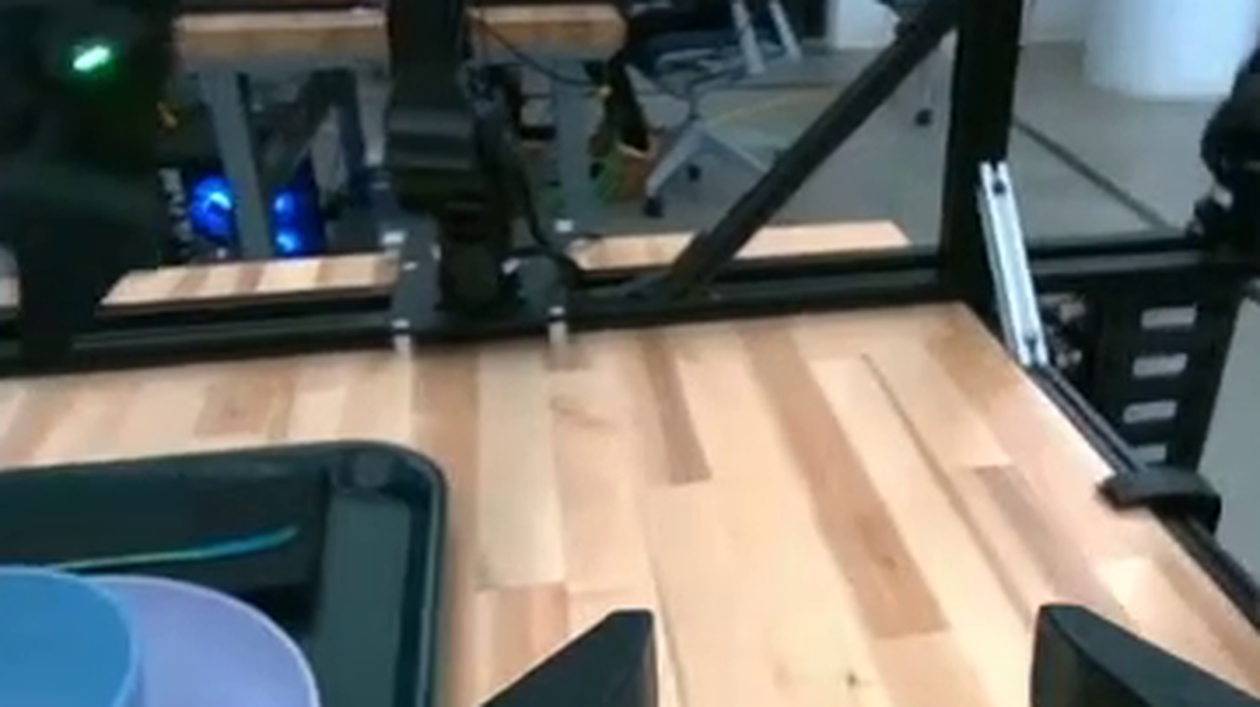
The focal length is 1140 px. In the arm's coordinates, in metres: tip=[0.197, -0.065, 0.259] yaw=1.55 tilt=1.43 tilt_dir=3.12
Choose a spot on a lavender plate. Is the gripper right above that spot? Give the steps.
Lavender plate: at (229, 701)
Where the gripper would land: below the picture
Offset right in the picture ~ -0.220 m
Offset up in the picture ~ 0.275 m
Picture right, in the arm's axes = (cos(yaw), sin(yaw)) = (cos(1.55), sin(1.55)) = (0.021, 1.000)
Picture up, in the arm's axes = (-sin(yaw), cos(yaw)) = (-1.000, 0.021)
Move = offset right * picture right + offset up * picture up = -0.220 * (0.021, 1.000) + 0.275 * (-1.000, 0.021) = (-0.280, -0.214) m
Goal = tip + move = (0.197, -0.065) + (-0.280, -0.214) = (-0.083, -0.279) m
Length of the move = sqrt((-0.280)**2 + (-0.214)**2) = 0.352 m
Lined up (within 0.02 m)? 0.352 >= 0.02, so no
